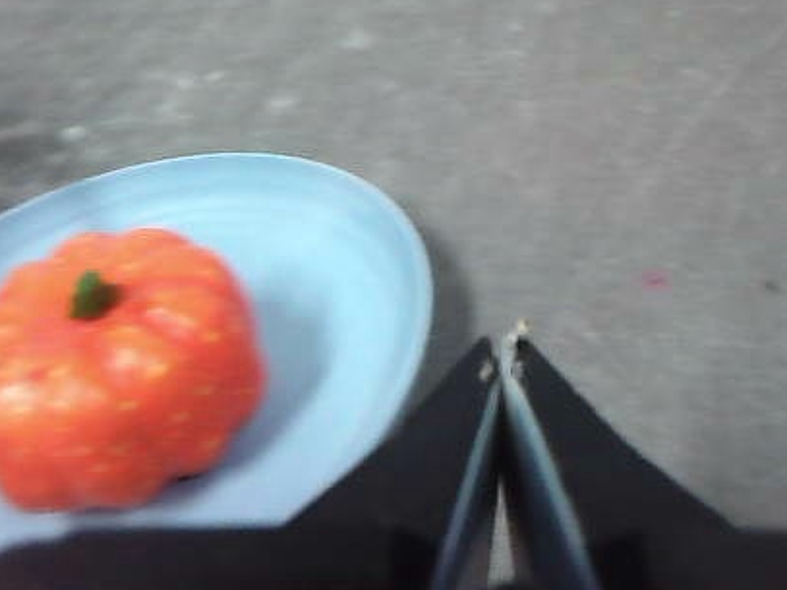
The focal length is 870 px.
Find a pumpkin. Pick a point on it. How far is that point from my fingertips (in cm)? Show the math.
Where the fingertips would meet: at (502, 359), depth ≈ 13.4 cm
Pumpkin: at (103, 378), depth ≈ 21.9 cm
Forward = object depth - fingertip depth = 21.9 - 13.4 = 8.5 cm
Right of the fingertips ≈ -10.0 cm
Down from the fingertips ≈ 2.1 cm
Straight-line distance = sqrt(forward^2 + right^2 + down^2) = sqrt(8.5^2 + (-10.0)^2 + 2.1^2) = 13.3 cm
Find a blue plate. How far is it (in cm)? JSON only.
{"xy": [325, 256], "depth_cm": 31.8}
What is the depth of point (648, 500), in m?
0.084
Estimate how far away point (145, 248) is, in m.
0.249
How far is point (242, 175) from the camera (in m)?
0.343
